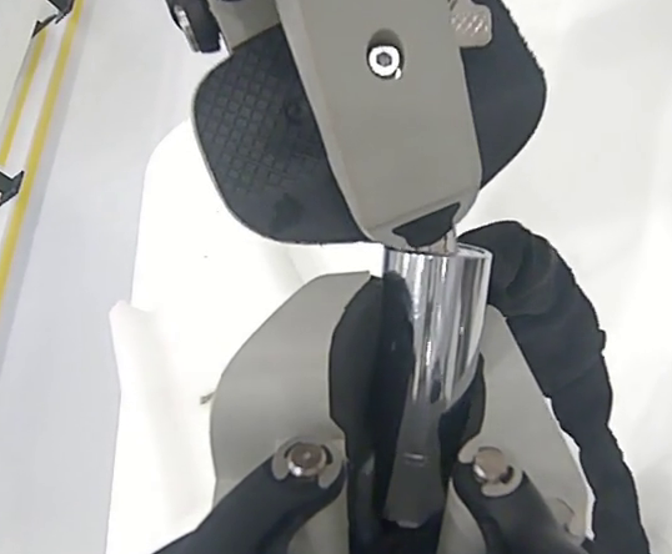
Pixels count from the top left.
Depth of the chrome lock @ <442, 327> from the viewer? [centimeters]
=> Somewhere near 9.8 cm.
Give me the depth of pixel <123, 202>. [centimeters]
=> Roughly 213.0 cm from the viewpoint.
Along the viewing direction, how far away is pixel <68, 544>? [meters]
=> Depth: 1.450 m.
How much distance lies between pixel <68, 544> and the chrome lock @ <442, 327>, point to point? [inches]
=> Approximately 65.0 in.
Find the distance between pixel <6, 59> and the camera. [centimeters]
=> That's 315.0 cm.
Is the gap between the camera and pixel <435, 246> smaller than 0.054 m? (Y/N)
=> N
